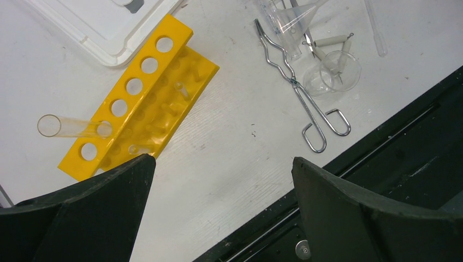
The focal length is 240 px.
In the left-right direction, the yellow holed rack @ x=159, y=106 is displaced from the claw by 105 millimeters left.
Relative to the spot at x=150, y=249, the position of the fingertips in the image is higher.
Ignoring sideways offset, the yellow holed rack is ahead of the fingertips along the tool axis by 179 millimeters.
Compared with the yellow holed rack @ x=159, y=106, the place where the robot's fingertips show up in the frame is lower.
